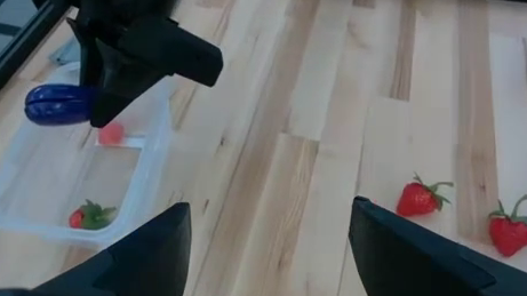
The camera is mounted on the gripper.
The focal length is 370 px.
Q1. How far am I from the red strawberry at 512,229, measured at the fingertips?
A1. roughly 30.8 centimeters

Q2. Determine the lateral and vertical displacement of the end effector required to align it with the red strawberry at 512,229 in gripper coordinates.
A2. 22.7 centimeters to the right, then 11.2 centimeters down

